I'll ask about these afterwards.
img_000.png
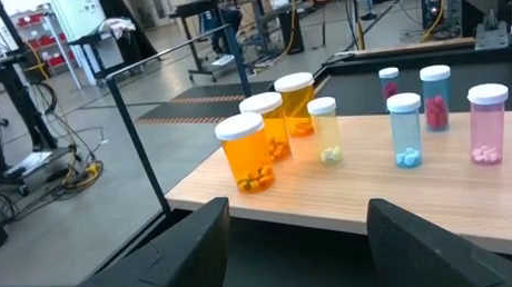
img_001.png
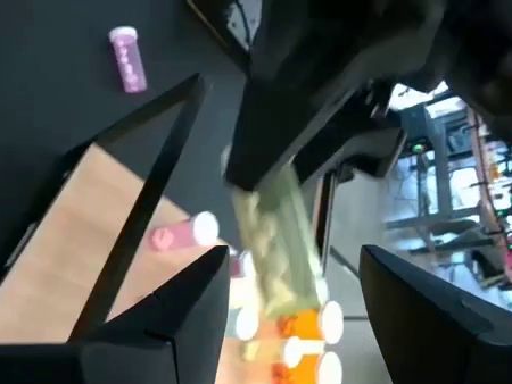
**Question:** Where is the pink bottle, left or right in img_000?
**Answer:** right

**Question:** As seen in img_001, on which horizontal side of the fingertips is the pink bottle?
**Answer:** left

